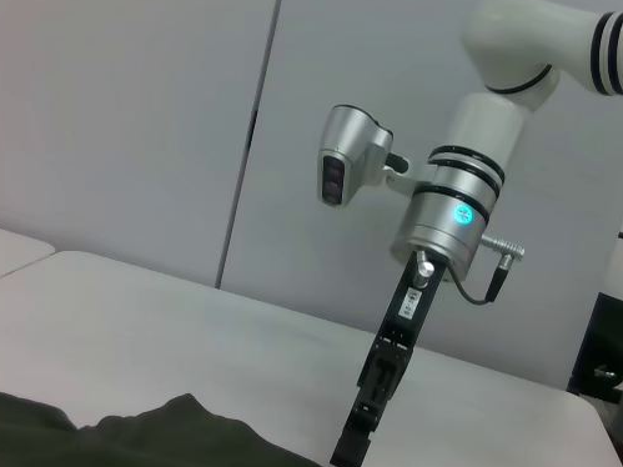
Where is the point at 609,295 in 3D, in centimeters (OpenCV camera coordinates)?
(95.9, 19.8, 252.7)

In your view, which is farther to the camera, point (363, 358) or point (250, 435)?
point (363, 358)

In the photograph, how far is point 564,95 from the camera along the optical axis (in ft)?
2.453

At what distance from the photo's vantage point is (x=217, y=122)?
794 millimetres

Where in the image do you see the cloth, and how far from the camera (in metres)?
[74,461], 0.451 metres

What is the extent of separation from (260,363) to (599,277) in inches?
14.16

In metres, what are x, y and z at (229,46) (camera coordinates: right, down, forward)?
(-0.084, -0.192, 0.774)

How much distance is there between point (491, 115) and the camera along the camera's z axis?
1.831 ft

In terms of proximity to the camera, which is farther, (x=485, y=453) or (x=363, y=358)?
(x=363, y=358)

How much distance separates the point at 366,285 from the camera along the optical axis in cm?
81.4

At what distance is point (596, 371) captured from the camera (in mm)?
2104

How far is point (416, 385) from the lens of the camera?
2.329 ft

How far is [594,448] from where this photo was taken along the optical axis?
66.9 centimetres

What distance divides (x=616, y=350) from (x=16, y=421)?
187.2 centimetres

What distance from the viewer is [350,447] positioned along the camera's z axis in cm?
49.7

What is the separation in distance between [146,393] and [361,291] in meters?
0.307

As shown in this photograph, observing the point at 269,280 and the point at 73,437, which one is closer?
the point at 73,437

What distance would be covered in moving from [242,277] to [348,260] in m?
0.118
